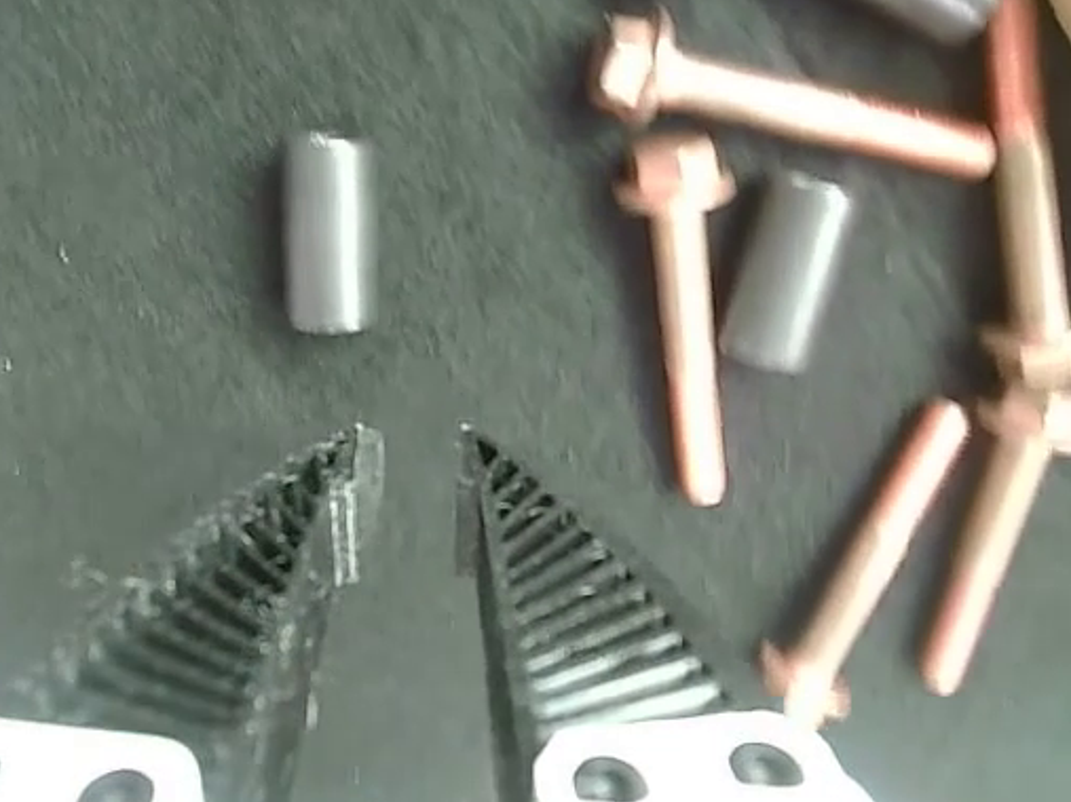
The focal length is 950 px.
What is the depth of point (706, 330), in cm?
18.2
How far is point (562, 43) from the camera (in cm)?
16.8
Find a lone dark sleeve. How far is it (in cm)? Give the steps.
Position in the image: (330, 231)
Endpoints: (329, 131), (329, 334)
Apparent span = 334 - 131 = 203 px
Actual span: about 3.7 cm
Distance from the camera = focal length * actual span / apparent span = 950 * 3.7 / 203 = 17.3 cm
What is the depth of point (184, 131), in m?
0.172
